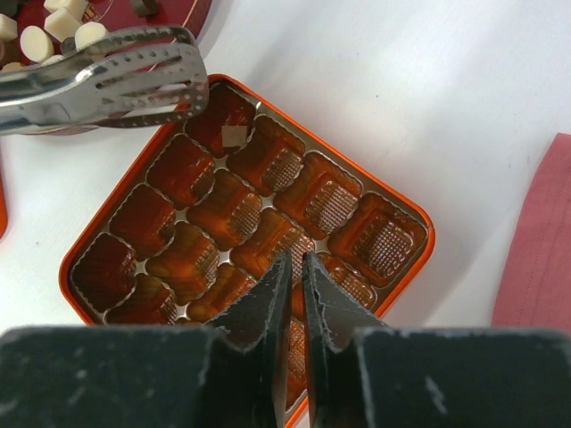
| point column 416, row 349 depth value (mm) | 33 |
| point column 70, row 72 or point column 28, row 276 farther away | point column 28, row 276 |
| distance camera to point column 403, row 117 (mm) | 267 |
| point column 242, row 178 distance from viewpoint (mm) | 277 |
